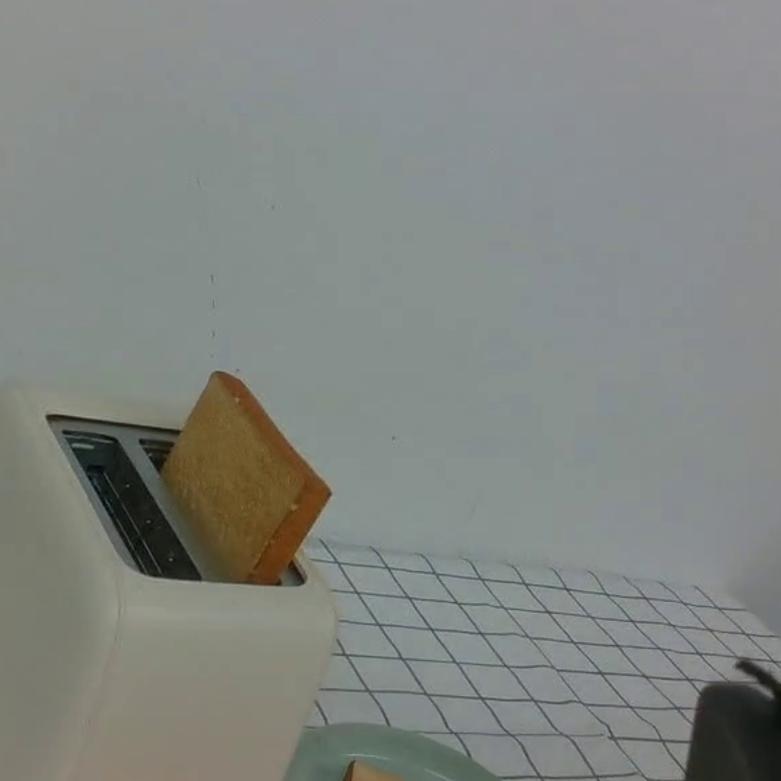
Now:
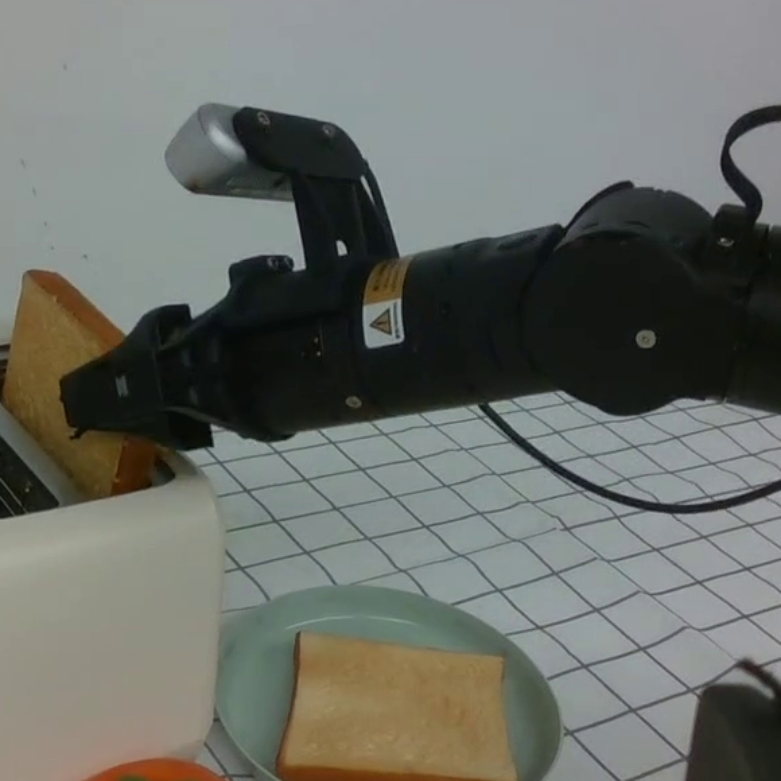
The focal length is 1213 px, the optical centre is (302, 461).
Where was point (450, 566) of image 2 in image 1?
[499, 741]
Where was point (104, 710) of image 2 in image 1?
[184, 777]
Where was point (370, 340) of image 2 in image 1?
moved
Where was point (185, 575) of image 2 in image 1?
[291, 673]
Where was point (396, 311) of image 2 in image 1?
moved
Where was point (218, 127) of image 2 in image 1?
moved
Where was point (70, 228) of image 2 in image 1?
[233, 342]
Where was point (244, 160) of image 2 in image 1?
moved
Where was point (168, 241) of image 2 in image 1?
[314, 377]
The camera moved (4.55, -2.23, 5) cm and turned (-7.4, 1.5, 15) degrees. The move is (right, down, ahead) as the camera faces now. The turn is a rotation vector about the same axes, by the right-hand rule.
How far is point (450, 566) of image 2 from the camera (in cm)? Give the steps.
Match in image 1: (499, 741)
Lens distortion: small
Corrected for the turn = (499, 741) rotated by (7.4, -1.5, -15) degrees = (508, 526)
Parallax in x = 508 − 450 = 58 px
Pixels from centre = 508 − 302 = 206 px
Depth = (focal length × move right − pixels from centre × move ahead) ÷ parallax = (1213 × 4.55 − 206 × 5) ÷ 58 = (5519.15 − 1030) ÷ 58 = 4489.15 ÷ 58 = 77.4 cm
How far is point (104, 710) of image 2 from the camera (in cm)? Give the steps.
Match in image 1: (184, 777)
Lens distortion: small
Corrected for the turn = (184, 777) rotated by (7.4, -1.5, -15) degrees = (219, 640)
Parallax in x = 219 − 104 = 115 px
Pixels from centre = 219 − 302 = -83 px
Depth = (focal length × move right − pixels from centre × move ahead) ÷ parallax = (1213 × 4.55 − (-83) × 5) ÷ 115 = (5519.15 − (-415)) ÷ 115 = 5934.15 ÷ 115 = 51.6 cm
